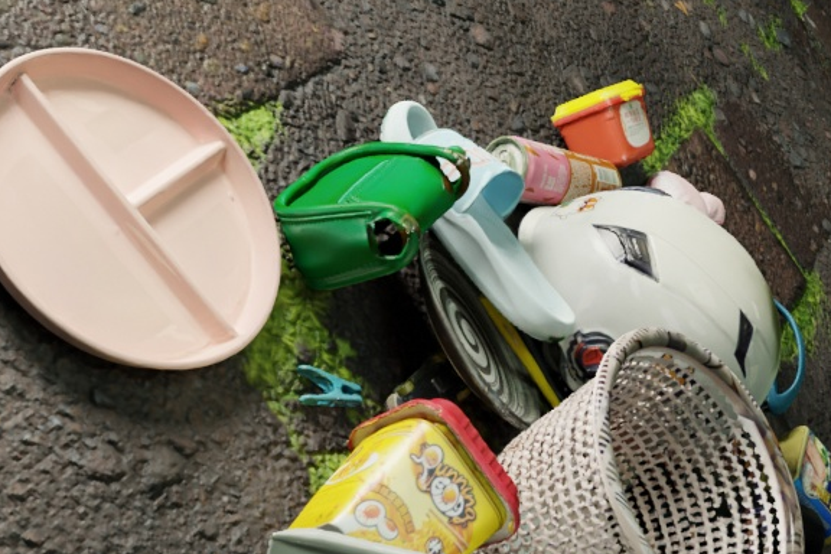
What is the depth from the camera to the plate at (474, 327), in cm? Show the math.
Edge pixels: (420, 246), (531, 424)
Physical size across the view ≈ 16.6 cm
Size in pixels = √((531 - 420)² + (424 - 246)²) = 210 px
Focal length ≈ 1320 px
Depth = focal length × physical size / size in pixels = 1320 × 16.6 / 210 = 104.3 cm
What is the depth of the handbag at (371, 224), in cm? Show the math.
Edge pixels: (282, 235), (470, 161)
Physical size across the view ≈ 14.8 cm
Size in pixels = √((470 - 282)² + (235 - 161)²) = 202 px
Depth = focal length × physical size / size in pixels = 1320 × 14.8 / 202 = 96.7 cm
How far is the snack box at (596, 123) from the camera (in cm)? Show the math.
Edge pixels: (552, 123), (645, 91)
Physical size across the view ≈ 9.8 cm
Size in pixels = √((645 - 552)² + (123 - 91)²) = 98 px
Depth = focal length × physical size / size in pixels = 1320 × 9.8 / 98 = 132.0 cm
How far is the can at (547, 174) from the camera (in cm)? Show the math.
Edge pixels: (488, 151), (621, 185)
Physical size across the view ≈ 12.7 cm
Size in pixels = √((621 - 488)² + (185 - 151)²) = 137 px
Depth = focal length × physical size / size in pixels = 1320 × 12.7 / 137 = 122.4 cm
